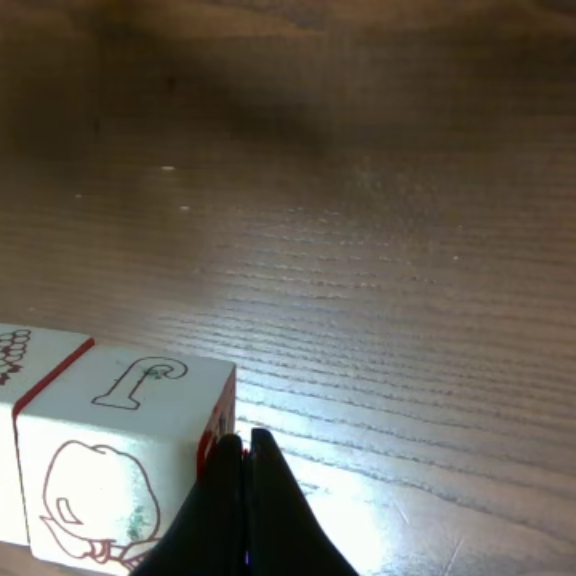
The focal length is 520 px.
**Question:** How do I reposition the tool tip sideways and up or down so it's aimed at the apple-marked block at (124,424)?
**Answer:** left 1.6 centimeters; up 1.8 centimeters

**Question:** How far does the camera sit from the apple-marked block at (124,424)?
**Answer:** 8.0 centimeters

